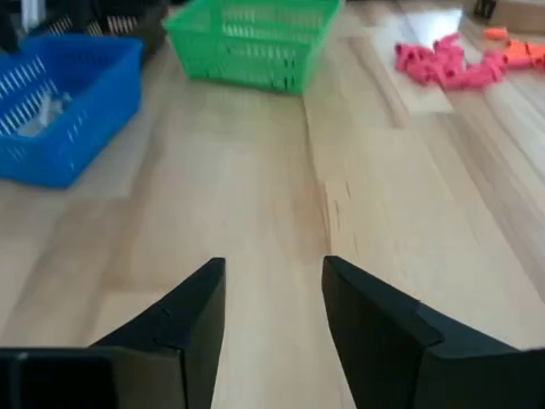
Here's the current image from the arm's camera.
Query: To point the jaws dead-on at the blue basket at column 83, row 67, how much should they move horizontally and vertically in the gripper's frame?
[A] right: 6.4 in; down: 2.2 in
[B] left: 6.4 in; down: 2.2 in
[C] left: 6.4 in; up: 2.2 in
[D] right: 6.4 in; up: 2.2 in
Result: [C] left: 6.4 in; up: 2.2 in
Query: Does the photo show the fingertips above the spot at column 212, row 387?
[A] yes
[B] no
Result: [A] yes
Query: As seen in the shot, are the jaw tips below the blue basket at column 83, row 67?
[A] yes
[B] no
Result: [A] yes
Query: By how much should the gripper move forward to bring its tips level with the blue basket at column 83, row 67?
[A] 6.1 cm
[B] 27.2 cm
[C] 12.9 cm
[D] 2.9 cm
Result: [B] 27.2 cm
